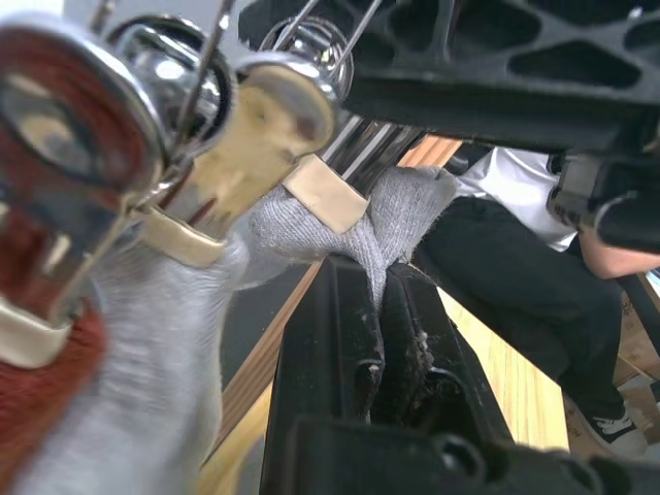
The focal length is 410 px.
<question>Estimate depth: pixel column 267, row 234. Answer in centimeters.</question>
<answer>Around 9.9 centimeters</answer>
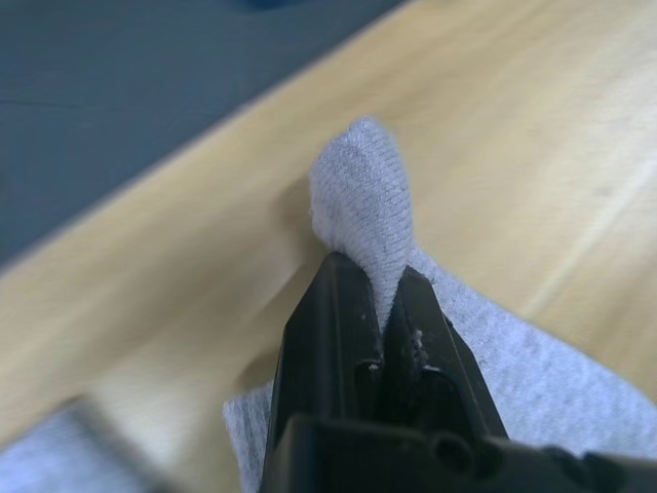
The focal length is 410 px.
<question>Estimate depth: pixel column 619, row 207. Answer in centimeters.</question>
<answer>Around 14.3 centimeters</answer>
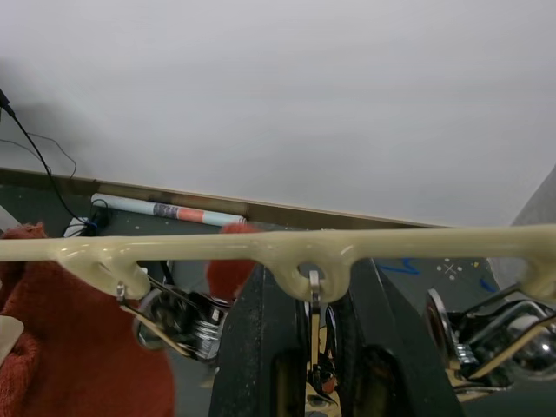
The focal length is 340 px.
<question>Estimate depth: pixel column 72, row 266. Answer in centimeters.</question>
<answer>Around 7.1 centimeters</answer>
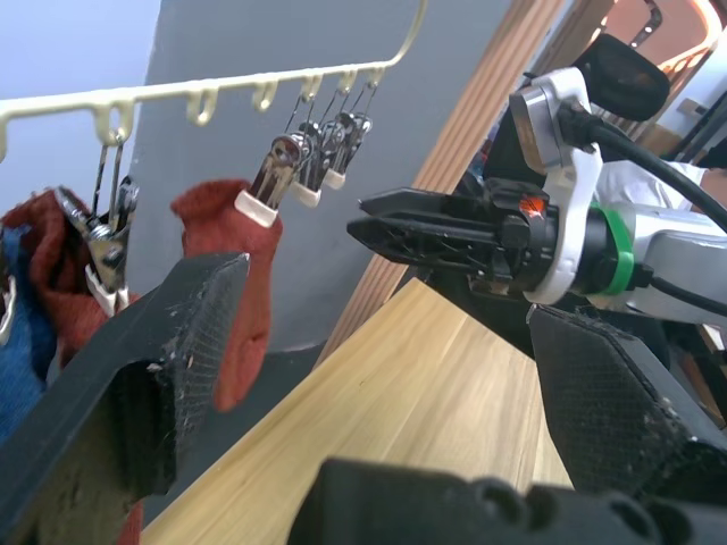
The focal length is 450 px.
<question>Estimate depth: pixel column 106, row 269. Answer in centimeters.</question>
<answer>Around 13.6 centimeters</answer>
